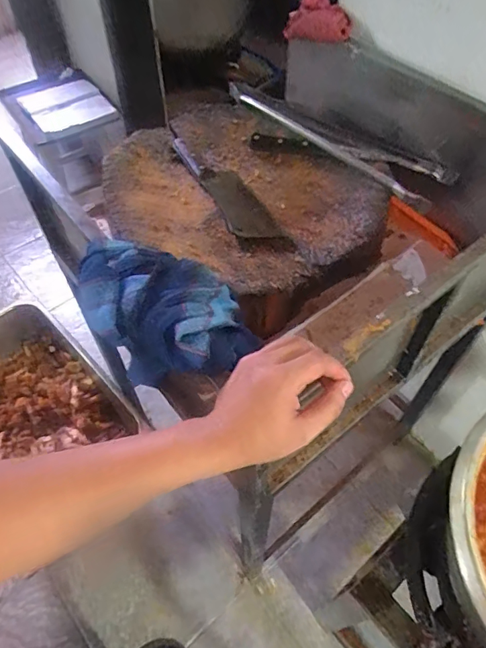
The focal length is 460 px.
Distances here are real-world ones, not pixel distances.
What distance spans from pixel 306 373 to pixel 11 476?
0.244 metres

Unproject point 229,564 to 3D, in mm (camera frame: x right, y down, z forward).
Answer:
(-36, 637, 1234)

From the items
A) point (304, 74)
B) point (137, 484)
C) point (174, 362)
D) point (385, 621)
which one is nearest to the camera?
point (137, 484)

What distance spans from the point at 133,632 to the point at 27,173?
1.107 meters

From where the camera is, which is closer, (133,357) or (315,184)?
(133,357)

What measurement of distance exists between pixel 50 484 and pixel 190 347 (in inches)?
6.30

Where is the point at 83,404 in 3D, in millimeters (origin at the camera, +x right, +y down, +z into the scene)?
(-371, 188, 1085)

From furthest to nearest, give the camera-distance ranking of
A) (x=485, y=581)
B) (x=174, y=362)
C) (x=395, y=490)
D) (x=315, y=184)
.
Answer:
(x=395, y=490)
(x=315, y=184)
(x=485, y=581)
(x=174, y=362)

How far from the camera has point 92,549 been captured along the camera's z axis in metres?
1.240

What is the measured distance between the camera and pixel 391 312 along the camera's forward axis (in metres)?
0.500

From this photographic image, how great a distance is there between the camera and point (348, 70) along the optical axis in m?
0.963

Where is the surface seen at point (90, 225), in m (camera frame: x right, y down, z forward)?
(-0.195, -0.127, 0.599)

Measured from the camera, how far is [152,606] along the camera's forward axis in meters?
1.187

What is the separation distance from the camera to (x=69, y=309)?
5.583 feet

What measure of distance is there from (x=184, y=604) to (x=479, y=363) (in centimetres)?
96.2

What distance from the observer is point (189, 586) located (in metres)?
1.215

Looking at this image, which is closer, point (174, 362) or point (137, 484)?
point (137, 484)

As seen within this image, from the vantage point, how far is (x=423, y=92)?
2.952 feet

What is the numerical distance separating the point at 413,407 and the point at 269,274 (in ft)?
2.379

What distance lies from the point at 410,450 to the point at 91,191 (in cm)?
176.6

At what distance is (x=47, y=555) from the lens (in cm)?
35.7

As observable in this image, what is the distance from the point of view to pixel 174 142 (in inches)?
37.39

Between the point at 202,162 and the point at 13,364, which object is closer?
the point at 202,162
